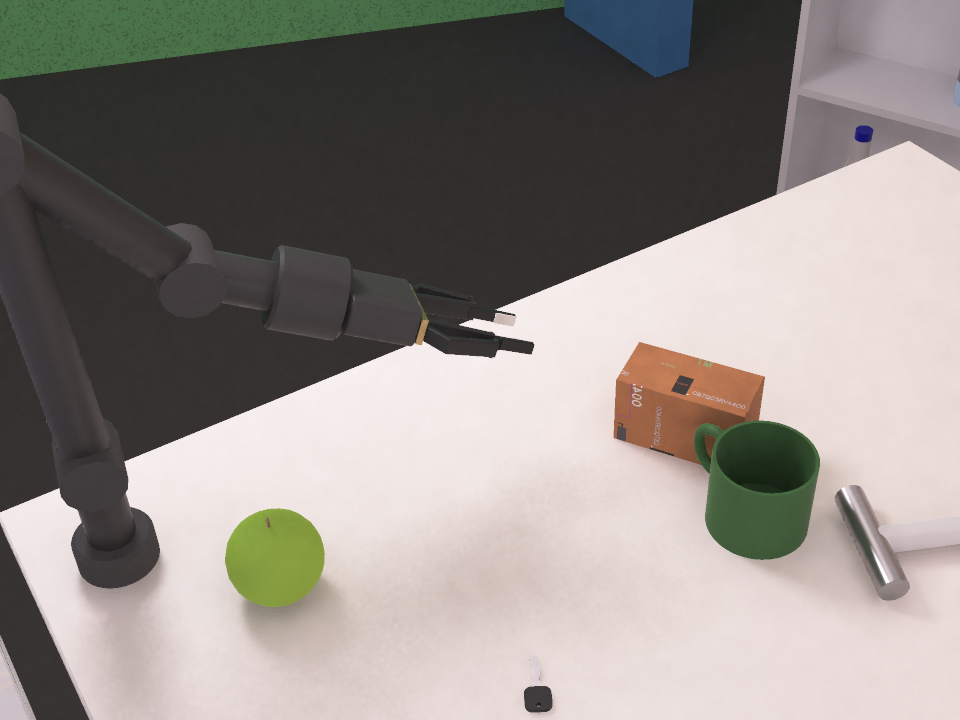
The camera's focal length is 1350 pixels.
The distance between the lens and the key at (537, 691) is 107 cm.
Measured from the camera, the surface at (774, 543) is 116 cm away.
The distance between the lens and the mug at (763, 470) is 122 cm.
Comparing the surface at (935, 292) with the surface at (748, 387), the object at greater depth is the surface at (935, 292).
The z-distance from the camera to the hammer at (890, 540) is 116 cm.
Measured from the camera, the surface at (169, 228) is 110 cm away.
